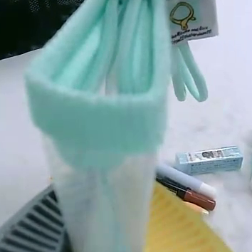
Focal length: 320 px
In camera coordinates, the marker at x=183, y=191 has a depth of 27.9 cm.
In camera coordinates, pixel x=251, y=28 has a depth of 47.0 cm.
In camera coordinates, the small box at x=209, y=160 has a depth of 29.2 cm.
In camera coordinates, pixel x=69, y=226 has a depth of 12.8 cm.
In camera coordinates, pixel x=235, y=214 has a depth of 26.7 cm.
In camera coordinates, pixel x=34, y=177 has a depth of 30.6 cm.
